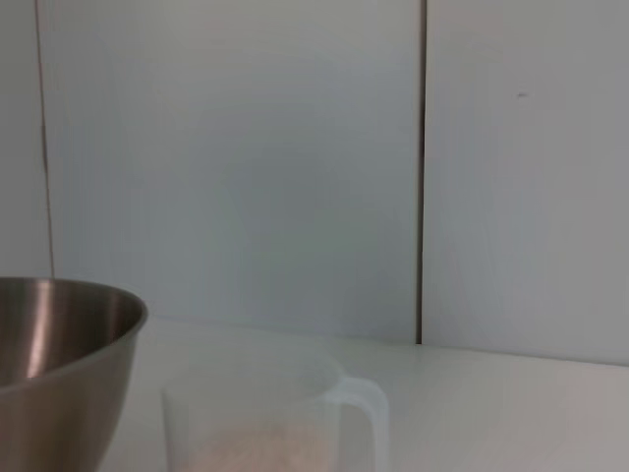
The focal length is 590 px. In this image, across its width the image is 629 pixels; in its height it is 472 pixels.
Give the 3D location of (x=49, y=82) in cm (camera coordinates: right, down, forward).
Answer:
(-28.3, -16.2, 62.6)

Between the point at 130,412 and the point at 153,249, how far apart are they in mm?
238

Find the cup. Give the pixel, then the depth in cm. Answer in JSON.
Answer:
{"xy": [265, 414], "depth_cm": 39.2}

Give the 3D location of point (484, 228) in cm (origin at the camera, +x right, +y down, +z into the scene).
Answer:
(13.3, -0.7, 48.8)

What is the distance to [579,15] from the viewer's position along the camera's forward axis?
44.0cm

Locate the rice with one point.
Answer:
[256, 447]

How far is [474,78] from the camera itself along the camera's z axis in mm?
472

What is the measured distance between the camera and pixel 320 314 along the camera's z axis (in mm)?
553

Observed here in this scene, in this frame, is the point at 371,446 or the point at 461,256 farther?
the point at 461,256

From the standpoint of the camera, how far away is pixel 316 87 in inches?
20.41

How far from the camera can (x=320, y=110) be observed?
0.521 metres

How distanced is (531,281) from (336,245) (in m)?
0.167

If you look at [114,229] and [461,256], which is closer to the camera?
[461,256]

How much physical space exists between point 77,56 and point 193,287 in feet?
0.859

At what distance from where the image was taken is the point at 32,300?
0.346m

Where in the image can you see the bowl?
(59, 365)

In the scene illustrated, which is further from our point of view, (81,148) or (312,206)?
(81,148)

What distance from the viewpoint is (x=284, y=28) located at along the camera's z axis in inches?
20.53

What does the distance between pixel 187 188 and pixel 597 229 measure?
365 mm

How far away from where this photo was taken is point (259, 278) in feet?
1.869
